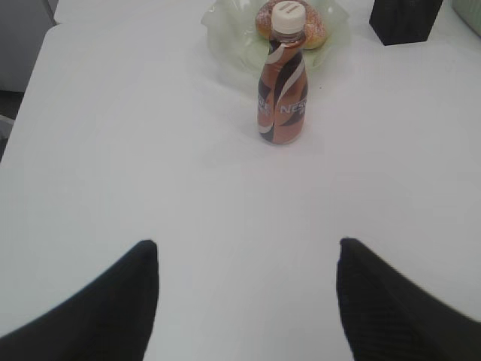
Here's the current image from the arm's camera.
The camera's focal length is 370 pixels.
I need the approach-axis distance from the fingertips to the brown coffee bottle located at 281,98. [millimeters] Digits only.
304
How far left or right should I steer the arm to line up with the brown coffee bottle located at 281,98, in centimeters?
right: 4.0
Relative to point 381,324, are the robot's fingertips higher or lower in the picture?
higher
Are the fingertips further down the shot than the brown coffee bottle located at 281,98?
yes
